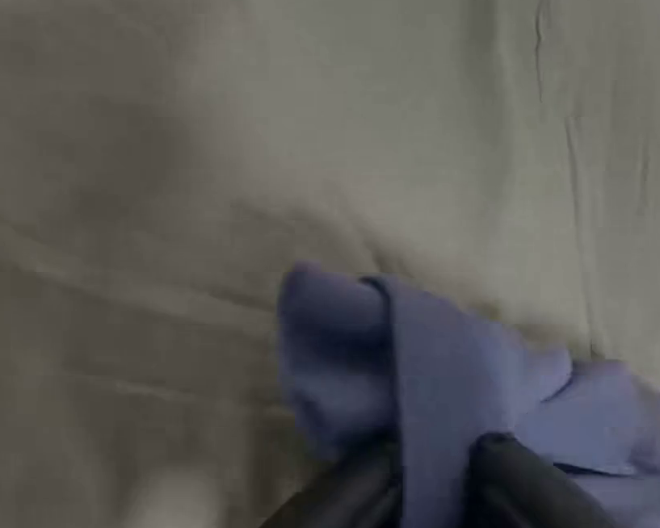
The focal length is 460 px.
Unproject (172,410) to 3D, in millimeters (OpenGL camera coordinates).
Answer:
(-39, -35, -105)

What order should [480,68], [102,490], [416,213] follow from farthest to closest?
1. [480,68]
2. [416,213]
3. [102,490]

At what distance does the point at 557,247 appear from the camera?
0.210 meters

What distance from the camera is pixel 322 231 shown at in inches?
5.22

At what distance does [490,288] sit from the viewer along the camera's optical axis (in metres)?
0.176

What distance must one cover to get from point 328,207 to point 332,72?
0.044 meters

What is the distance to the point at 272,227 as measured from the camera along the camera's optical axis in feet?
0.407

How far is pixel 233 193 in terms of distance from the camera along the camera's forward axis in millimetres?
118

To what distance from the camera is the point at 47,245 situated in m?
0.091

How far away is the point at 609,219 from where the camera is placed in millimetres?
256

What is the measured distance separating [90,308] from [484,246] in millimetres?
141

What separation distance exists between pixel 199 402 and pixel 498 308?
12.4cm

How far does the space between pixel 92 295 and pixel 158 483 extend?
0.150 feet

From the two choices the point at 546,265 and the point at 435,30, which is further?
the point at 546,265

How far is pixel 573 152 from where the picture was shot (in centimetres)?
22.9

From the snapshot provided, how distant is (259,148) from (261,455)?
82 mm

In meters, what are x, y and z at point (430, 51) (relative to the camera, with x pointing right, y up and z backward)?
(0.036, 0.083, -0.163)

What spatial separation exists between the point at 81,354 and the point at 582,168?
0.259m

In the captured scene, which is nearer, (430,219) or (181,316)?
(181,316)

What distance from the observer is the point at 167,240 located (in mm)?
108

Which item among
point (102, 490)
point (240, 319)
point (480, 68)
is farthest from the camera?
point (480, 68)

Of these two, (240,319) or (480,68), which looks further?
(480,68)

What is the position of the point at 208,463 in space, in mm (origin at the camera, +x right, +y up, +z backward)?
(-32, -50, -109)
